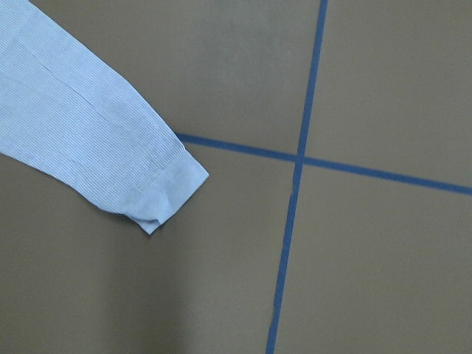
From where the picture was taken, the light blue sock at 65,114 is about 42.0 cm away.
